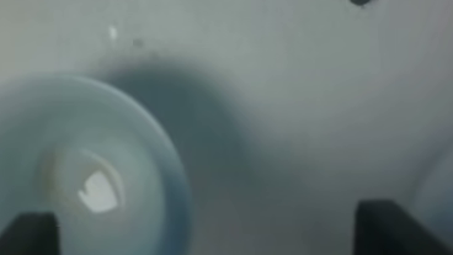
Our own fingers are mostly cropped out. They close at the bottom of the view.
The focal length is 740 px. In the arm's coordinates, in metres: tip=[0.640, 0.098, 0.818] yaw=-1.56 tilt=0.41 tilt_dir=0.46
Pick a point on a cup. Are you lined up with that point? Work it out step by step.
Cup: pixel (62, 144)
Going straight down, the gripper lands at: (238, 169)
Offset right in the picture ≈ -0.042 m
Offset up in the picture ≈ 0.006 m
Picture right, in the arm's axes = (cos(yaw), sin(yaw)) = (cos(-1.56), sin(-1.56)) = (0.011, -1.000)
Picture up, in the arm's axes = (-sin(yaw), cos(yaw)) = (1.000, 0.011)
Move = offset right * picture right + offset up * picture up = -0.042 * (0.011, -1.000) + 0.006 * (1.000, 0.011) = (0.006, 0.042) m
Target = tip + move = (0.640, 0.098) + (0.006, 0.042) = (0.646, 0.140) m
Distance to move = sqrt(0.006^2 + 0.042^2) = 0.042 m
Lined up (within 0.02 m)? 0.042 >= 0.02, so no
